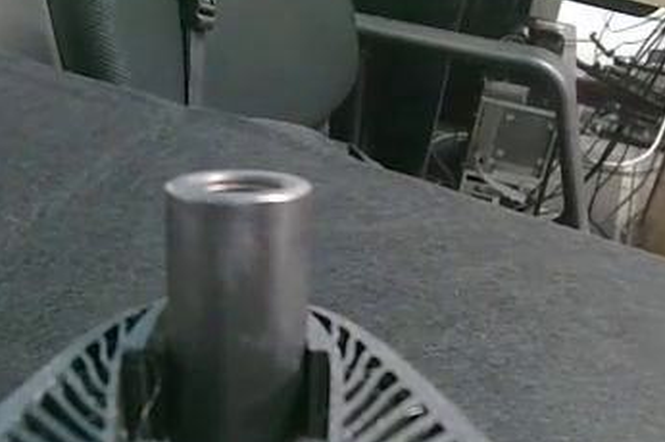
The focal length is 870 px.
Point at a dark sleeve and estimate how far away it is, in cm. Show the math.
Position in the image: (237, 285)
Opposite edges: (162, 315), (306, 318)
Span in the image = √((306 - 162)² + (318 - 315)²) = 144 px
Physical span ≈ 2.1 cm
Depth = focal length · physical span / span in the image = 870 · 2.1 / 144 = 12.7 cm
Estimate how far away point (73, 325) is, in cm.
31.6
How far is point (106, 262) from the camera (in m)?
0.349
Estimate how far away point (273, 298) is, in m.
0.121
